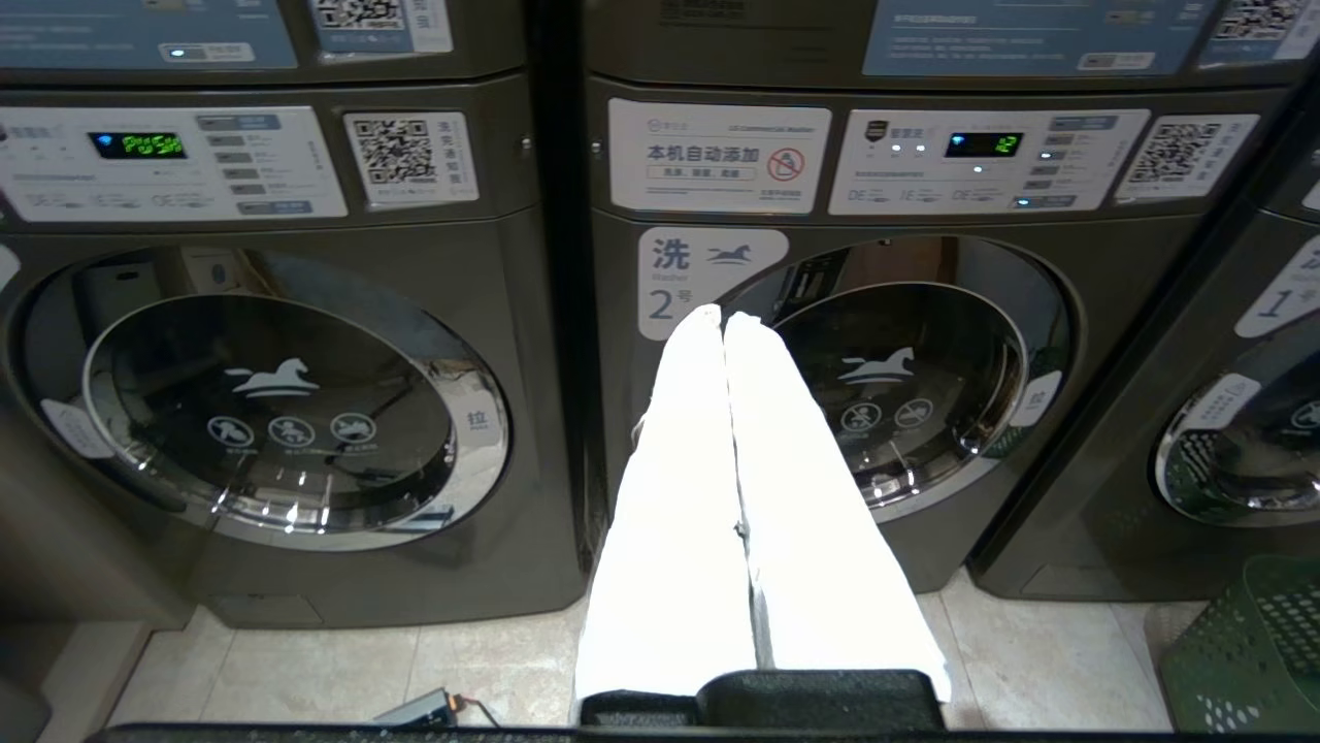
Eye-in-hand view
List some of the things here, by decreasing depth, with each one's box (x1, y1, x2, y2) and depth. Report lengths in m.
- green plastic basket: [1159, 556, 1320, 733], 0.985 m
- gray washing machine: [971, 97, 1320, 601], 0.964 m
- gray washing machine: [0, 74, 586, 627], 0.750 m
- gray washing machine: [584, 0, 1320, 591], 0.709 m

